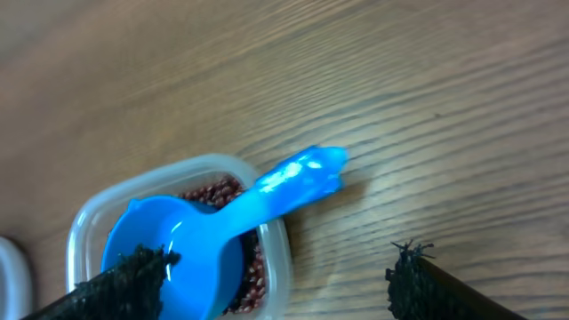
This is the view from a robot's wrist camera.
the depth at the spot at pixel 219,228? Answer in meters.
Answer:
It's roughly 0.164 meters from the lens.
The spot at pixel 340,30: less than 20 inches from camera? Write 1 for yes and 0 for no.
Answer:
1
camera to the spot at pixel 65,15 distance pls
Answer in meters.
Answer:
Somewhere near 0.376 meters.
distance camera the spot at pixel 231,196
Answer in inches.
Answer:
8.0 inches from the camera.
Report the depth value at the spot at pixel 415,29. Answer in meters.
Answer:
0.224 meters.
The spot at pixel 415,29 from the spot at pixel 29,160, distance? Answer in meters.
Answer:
About 0.454 meters, straight-line.
